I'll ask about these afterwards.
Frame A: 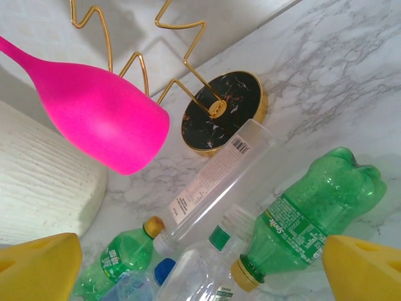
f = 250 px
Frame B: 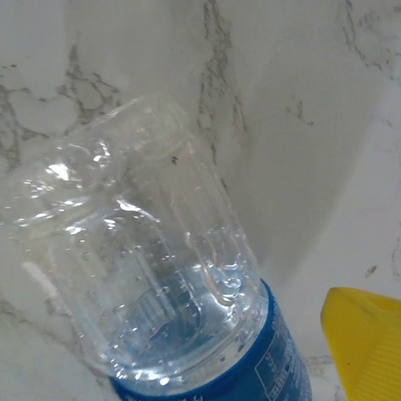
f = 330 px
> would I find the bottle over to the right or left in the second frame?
left
